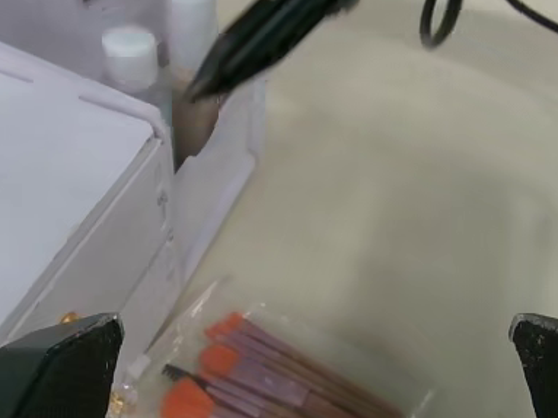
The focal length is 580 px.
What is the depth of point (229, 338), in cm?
29.1
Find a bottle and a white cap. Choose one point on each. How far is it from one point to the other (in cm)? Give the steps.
Bottle: pixel (193, 28), depth ≈ 26.3 cm
White cap: pixel (130, 48), depth ≈ 24.3 cm
Difference in the image plane ≈ 3.0 cm
Depth difference = 26.3 − 24.3 = 2.0 cm
Straight-line distance = √(difference in the image plane² + depth difference²) = √(3.0² + 2.0²) = 3.6 cm
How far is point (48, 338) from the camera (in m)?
0.080
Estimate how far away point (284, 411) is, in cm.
27.1
